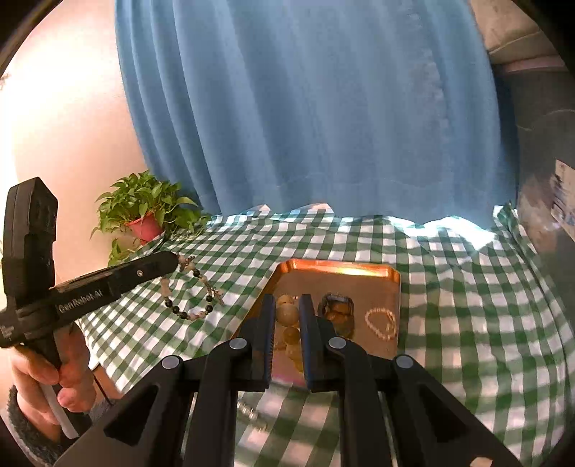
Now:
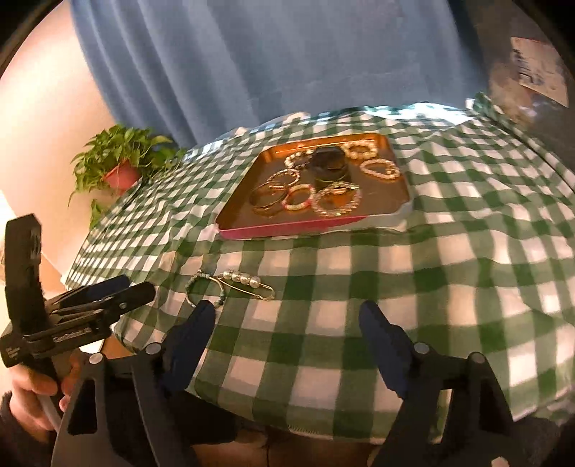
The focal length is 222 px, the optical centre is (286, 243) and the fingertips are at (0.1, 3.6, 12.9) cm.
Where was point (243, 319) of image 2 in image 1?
[240, 439]
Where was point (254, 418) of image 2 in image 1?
out of view
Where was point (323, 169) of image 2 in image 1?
[330, 309]
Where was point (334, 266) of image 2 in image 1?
[313, 419]
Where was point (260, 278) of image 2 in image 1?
[258, 413]
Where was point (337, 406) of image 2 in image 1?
out of view
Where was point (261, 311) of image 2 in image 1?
[254, 436]
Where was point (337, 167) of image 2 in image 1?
[343, 311]
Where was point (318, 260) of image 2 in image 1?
[302, 413]
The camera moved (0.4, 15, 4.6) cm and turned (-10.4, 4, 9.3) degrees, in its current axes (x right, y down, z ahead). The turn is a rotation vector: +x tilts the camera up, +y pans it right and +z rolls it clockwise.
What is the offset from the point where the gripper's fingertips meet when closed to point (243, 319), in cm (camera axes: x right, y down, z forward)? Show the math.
Same point in image 1: (240, 439)
Lens distortion: too large to triangulate
Depth ≈ 19.2 cm
Right of the camera ≈ -3.9 cm
Down from the camera ≈ 7.0 cm
Offset = (right, down, depth) − fingertips = (-3.9, 7.0, 19.2) − (0.1, 3.6, 12.9) = (-4.0, 3.4, 6.3) cm
Would closing now pinch that exact spot? no
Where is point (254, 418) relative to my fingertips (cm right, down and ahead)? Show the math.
Same point in image 1: out of view, so can't triangulate
Depth ≈ 12.6 cm
Right of the camera ≈ -2.4 cm
Down from the camera ≈ 13.1 cm
Offset = (right, down, depth) − fingertips = (-2.4, 13.1, 12.6) − (0.1, 3.6, 12.9) = (-2.5, 9.5, -0.3) cm
Would closing now pinch that exact spot? no
